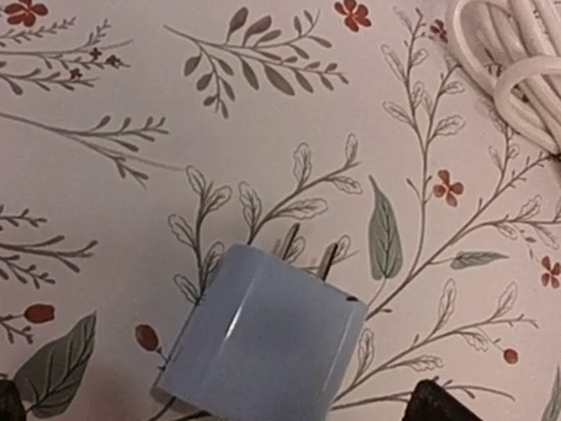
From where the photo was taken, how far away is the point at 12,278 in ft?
0.405

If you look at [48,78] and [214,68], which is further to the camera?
[214,68]

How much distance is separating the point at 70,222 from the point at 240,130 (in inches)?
2.43

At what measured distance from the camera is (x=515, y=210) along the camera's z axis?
0.622ft

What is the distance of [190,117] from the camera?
15.4 cm

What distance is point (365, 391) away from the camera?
149 millimetres

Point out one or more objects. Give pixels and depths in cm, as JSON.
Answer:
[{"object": "pale blue plug", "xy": [262, 350], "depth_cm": 11.5}]

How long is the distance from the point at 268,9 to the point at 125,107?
69 millimetres

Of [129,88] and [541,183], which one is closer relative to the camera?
[129,88]

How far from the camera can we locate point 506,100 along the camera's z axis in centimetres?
19.2

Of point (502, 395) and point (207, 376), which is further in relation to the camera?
point (502, 395)

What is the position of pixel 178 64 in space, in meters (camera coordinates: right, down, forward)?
(-0.034, -0.049, 0.158)

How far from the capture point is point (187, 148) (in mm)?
151

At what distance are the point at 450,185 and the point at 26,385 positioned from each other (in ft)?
0.519

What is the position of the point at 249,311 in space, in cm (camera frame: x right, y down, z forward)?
(-0.7, 2.4, 11.7)

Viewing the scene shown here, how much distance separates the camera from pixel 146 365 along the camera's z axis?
0.130m

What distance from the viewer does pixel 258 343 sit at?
115 mm

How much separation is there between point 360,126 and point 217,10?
0.067 m
